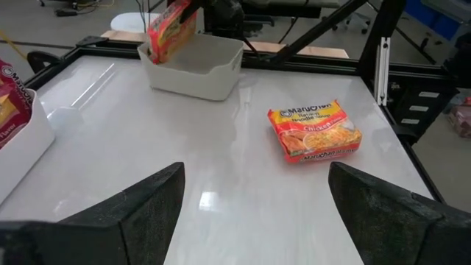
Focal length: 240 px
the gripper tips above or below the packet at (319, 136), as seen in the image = below
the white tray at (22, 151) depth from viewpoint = 32.6 cm
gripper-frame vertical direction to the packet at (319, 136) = down
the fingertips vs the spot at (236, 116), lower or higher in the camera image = lower
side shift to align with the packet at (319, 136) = right: 11.8 cm
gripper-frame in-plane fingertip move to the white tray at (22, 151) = left: 30.9 cm / down: 7.8 cm
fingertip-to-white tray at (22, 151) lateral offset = left: 30.9 cm
